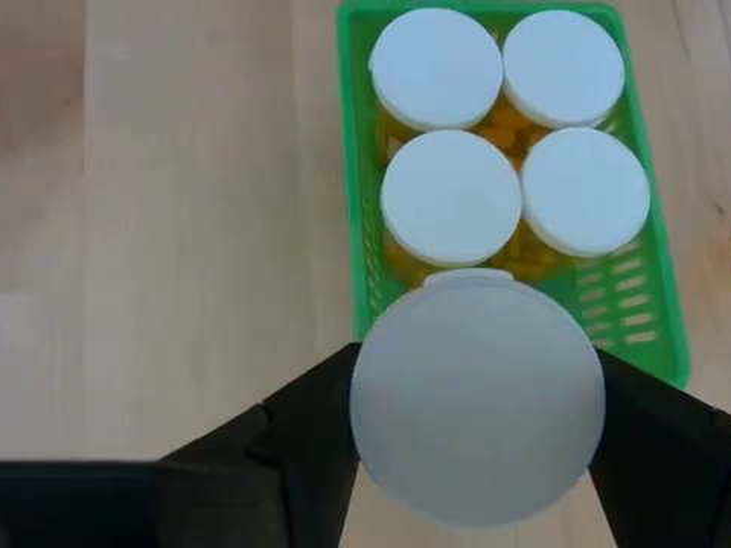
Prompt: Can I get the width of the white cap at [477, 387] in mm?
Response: around 46 mm

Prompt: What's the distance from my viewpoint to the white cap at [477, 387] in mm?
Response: around 89 mm

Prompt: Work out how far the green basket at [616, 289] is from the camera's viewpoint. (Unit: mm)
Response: around 187 mm

